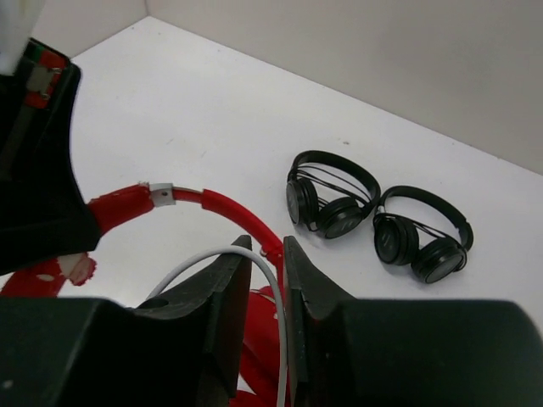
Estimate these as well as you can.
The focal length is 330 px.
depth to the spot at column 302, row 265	10cm.
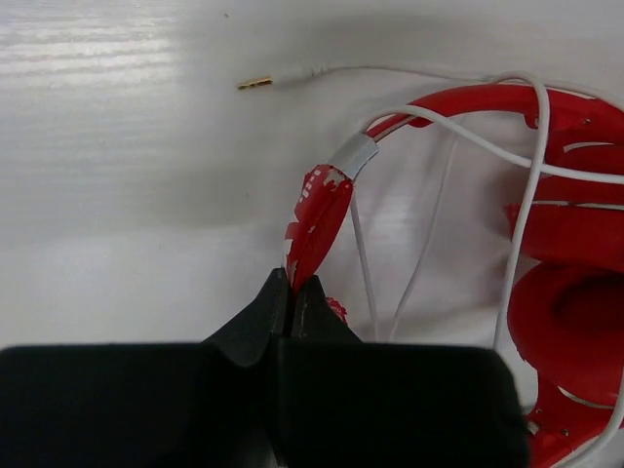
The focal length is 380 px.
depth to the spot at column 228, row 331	9cm.
